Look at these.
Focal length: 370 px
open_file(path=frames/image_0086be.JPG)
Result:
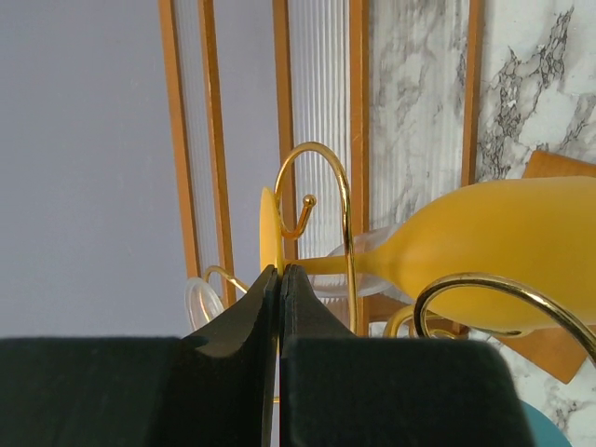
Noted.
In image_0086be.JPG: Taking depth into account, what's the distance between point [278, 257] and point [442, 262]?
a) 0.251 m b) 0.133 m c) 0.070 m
c
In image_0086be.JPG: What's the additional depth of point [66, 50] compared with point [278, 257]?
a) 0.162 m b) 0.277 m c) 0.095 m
b
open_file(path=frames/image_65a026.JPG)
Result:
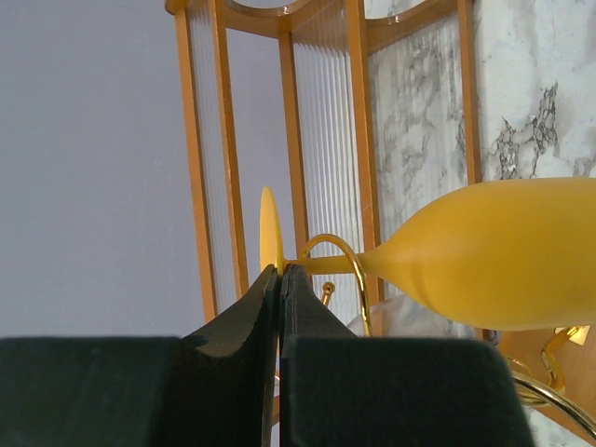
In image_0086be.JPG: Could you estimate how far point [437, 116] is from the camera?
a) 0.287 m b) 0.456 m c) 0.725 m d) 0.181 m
b
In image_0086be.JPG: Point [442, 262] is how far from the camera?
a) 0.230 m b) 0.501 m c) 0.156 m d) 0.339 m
c
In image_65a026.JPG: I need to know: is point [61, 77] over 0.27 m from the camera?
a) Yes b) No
a
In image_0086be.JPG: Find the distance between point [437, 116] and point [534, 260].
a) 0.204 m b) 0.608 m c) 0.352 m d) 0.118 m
c
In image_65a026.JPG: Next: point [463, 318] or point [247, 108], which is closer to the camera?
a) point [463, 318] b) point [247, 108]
a
